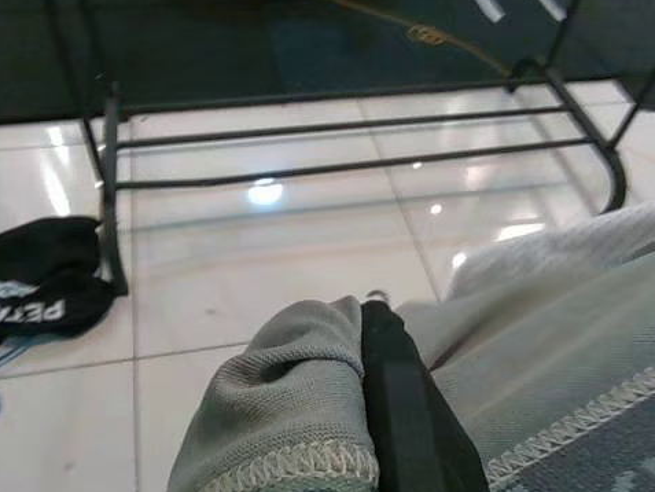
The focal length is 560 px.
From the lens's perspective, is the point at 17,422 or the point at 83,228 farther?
the point at 83,228

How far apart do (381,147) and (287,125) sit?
0.216 metres

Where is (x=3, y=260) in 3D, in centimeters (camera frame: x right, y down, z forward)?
(-54.3, 2.4, 90.6)

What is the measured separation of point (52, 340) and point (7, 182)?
384mm

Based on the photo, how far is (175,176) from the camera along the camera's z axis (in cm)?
111.5

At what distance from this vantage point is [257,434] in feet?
0.225

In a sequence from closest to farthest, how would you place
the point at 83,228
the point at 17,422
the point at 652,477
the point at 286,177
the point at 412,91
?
the point at 652,477, the point at 17,422, the point at 83,228, the point at 286,177, the point at 412,91

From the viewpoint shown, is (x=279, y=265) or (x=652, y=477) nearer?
(x=652, y=477)

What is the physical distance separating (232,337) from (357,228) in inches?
13.01

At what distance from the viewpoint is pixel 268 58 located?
1.379 meters

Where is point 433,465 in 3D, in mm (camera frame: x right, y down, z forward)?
(13, 26, 66)

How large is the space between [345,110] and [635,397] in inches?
49.52

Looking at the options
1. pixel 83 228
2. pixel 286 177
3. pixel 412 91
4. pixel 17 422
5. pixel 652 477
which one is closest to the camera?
pixel 652 477

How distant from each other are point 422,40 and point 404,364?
153.6 centimetres

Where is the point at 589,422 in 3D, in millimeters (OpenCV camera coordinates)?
(39, 26, 83)

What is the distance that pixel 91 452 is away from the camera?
0.778m

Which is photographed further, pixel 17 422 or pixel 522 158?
pixel 522 158

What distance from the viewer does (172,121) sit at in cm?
121.9

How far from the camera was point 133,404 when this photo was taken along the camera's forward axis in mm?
826

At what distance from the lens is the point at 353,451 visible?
0.065 m

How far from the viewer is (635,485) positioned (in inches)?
3.18

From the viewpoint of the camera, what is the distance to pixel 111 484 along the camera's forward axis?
757 mm

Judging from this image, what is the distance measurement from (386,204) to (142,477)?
0.668 m
